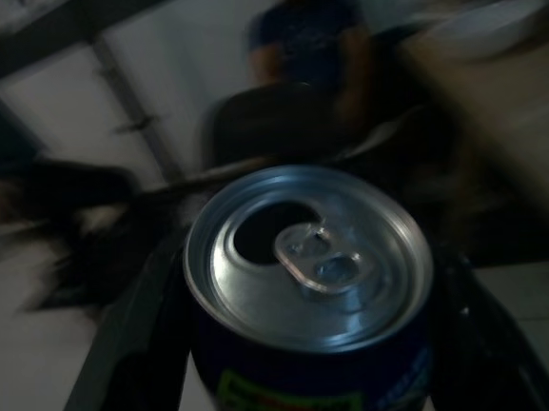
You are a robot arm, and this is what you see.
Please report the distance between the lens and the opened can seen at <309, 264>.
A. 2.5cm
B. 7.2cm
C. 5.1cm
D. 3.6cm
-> B
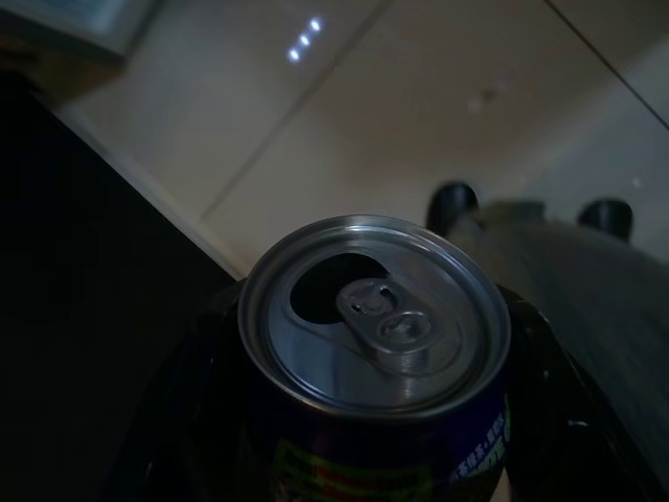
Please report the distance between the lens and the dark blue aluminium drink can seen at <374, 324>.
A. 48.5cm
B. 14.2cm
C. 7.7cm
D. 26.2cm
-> C
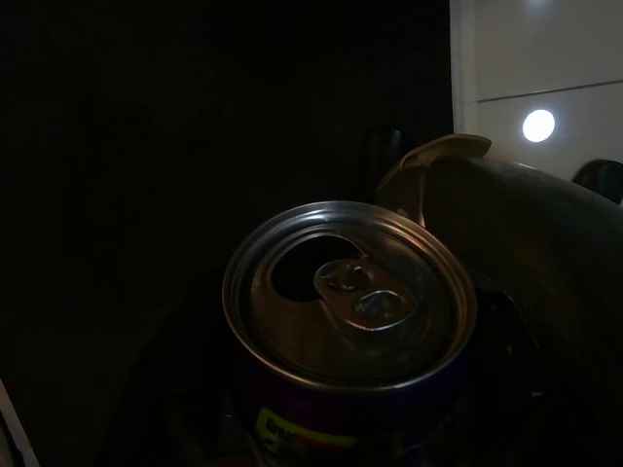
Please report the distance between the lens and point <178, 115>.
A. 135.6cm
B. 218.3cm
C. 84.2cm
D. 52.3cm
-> D
